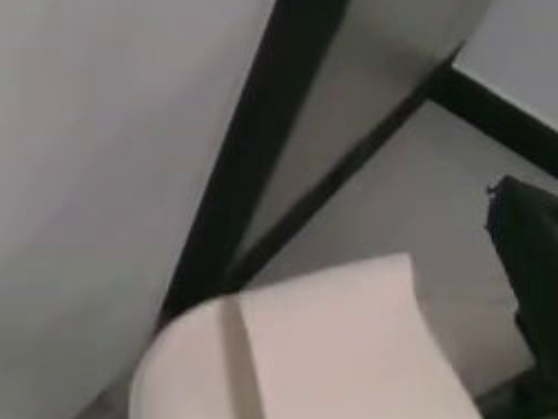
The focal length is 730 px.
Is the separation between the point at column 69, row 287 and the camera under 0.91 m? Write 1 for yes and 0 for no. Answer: 1
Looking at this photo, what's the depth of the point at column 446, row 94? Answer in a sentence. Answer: The point at column 446, row 94 appears at a camera distance of 1.51 m.
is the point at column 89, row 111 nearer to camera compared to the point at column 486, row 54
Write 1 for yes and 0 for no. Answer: 1
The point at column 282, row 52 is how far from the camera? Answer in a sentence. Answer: The distance from the camera to the point at column 282, row 52 is 0.52 m.
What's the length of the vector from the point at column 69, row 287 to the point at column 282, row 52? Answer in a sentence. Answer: The actual distance between the point at column 69, row 287 and the point at column 282, row 52 is close to 0.22 m.
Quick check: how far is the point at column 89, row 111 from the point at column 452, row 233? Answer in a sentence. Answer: A straight line from the point at column 89, row 111 to the point at column 452, row 233 would be 1.04 m long.
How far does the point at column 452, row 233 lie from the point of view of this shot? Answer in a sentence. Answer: The distance from the camera to the point at column 452, row 233 is 1.34 m.
